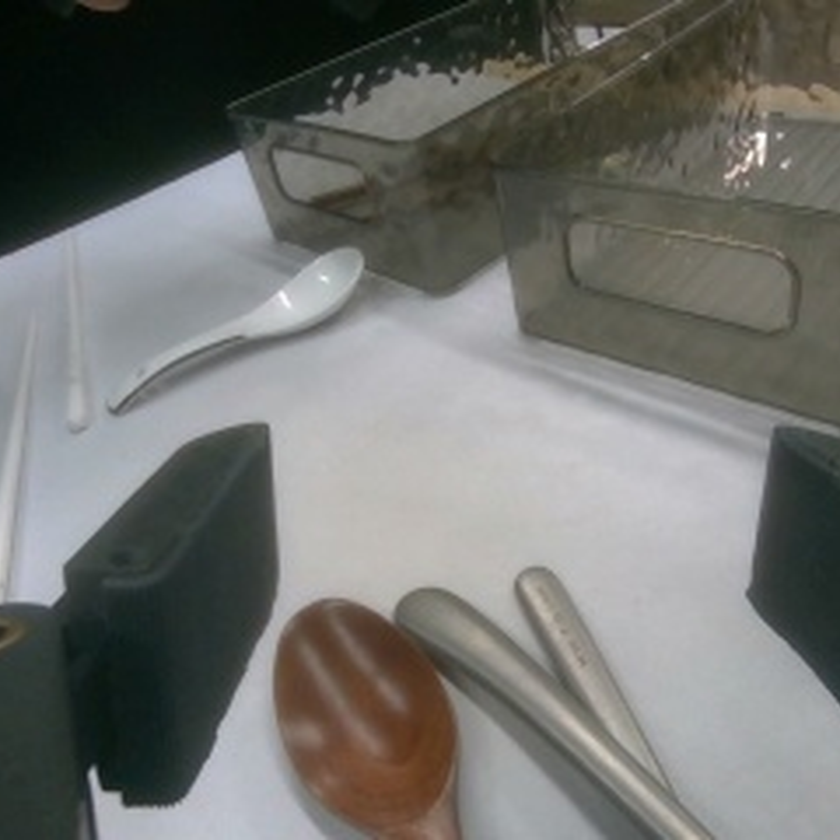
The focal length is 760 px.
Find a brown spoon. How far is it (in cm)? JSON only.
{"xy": [369, 726], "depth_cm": 18.1}
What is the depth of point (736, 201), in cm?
22.6
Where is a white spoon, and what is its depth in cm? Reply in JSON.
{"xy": [309, 299], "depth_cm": 36.4}
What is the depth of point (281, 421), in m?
0.313
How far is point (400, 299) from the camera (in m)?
0.371
